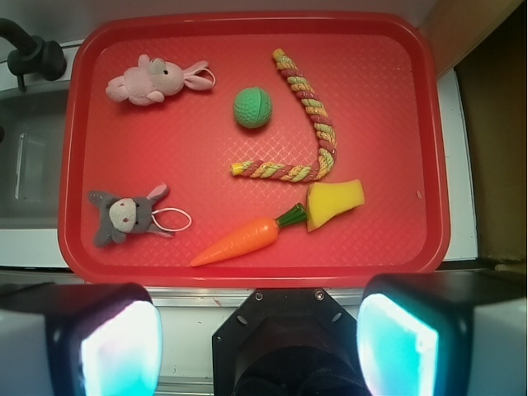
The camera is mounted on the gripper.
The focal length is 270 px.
**If the picture loses rows of pixels from its bottom, does the yellow wedge outlast the pink plush bunny?**
no

**Rejecting the object shown higher in the frame, which of the gray animal or the pink plush bunny would be chosen?**
the gray animal

**If this shot were displayed mirrored, like a selfie preview, is the green ball on the left or right of the pink plush bunny?**
left

**To tow the pink plush bunny further from the centre of the photo, which side of it should the rope be tied to, left or right?**
left

**To line the orange carrot up vertically with the gray animal in the picture, must the orange carrot slide to the right?**
no

**From the camera's view, would pushing the yellow wedge on its left side make it slide toward the gray animal?**
no

